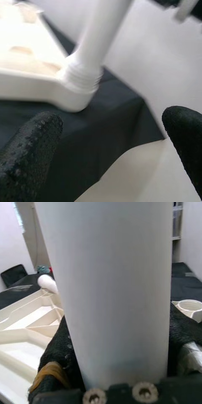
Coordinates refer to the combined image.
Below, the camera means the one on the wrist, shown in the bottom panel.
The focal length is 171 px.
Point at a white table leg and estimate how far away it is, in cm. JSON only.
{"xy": [110, 286], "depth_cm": 5.6}
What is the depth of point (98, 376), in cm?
6.1
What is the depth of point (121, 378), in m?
0.06
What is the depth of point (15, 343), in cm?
33.9
